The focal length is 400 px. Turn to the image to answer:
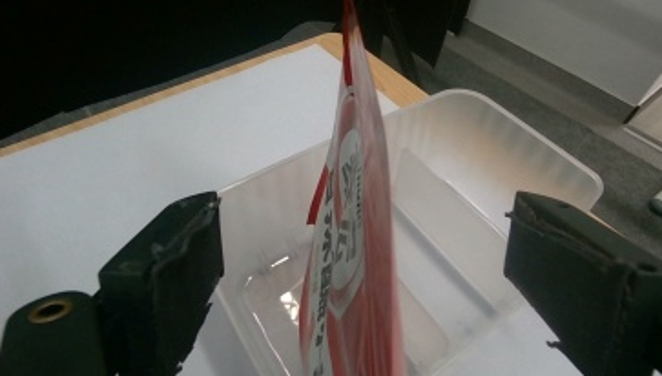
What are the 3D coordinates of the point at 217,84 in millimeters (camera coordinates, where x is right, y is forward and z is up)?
(-127, 447, 116)

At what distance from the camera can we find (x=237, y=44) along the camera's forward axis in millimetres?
1344

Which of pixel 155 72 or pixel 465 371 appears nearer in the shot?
pixel 465 371

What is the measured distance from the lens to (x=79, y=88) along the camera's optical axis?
1.132 meters

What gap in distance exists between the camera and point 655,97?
4.829 ft

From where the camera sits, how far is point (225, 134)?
0.397 m

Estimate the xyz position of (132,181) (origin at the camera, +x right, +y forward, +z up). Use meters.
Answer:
(-0.178, 0.354, 0.006)

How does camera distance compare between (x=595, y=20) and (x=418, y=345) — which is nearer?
(x=418, y=345)

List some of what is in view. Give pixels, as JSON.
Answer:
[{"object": "pouch", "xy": [356, 249]}]

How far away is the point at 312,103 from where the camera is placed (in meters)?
0.433

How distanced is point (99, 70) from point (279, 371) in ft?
3.812

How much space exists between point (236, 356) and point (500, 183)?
23.3 cm

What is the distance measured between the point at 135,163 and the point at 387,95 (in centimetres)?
27.8

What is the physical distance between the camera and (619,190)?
1233 millimetres

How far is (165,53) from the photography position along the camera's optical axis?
1.213m

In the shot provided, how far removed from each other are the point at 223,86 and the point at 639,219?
1277 millimetres

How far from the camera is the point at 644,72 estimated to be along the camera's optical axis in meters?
1.301

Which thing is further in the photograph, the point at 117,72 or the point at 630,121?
the point at 630,121
